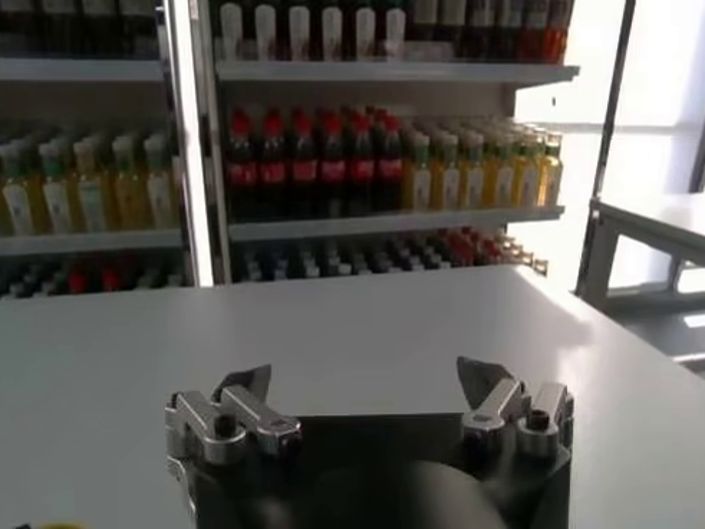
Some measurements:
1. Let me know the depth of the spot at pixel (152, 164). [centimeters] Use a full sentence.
From where the picture was taken, the spot at pixel (152, 164) is about 105.5 cm away.
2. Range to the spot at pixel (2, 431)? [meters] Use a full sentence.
From the lens, the spot at pixel (2, 431) is about 0.356 m away.
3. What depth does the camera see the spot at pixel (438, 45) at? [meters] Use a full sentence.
Relative to the camera, the spot at pixel (438, 45) sits at a depth of 1.111 m.
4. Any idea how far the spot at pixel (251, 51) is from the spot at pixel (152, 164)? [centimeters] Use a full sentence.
The segment joining the spot at pixel (251, 51) and the spot at pixel (152, 164) has a length of 33.8 cm.
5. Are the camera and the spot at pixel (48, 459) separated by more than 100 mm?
Yes
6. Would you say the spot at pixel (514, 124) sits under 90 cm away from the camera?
No
